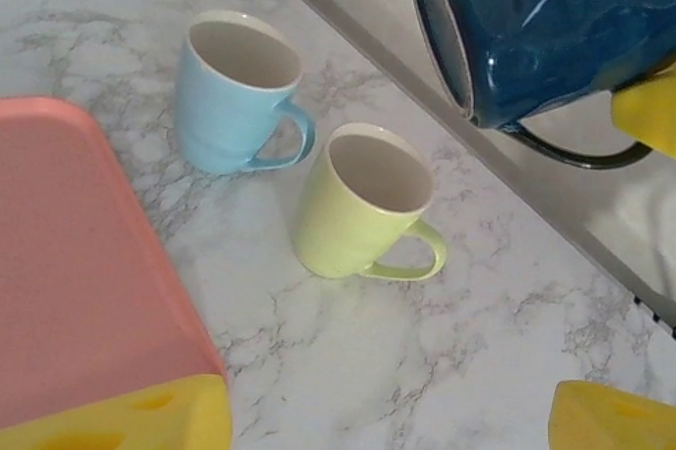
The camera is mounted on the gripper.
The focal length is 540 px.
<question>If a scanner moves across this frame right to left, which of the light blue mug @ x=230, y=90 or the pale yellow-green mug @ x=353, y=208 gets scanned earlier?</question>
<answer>the pale yellow-green mug</answer>
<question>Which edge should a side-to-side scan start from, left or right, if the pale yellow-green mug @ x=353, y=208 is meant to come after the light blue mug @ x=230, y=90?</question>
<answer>left</answer>
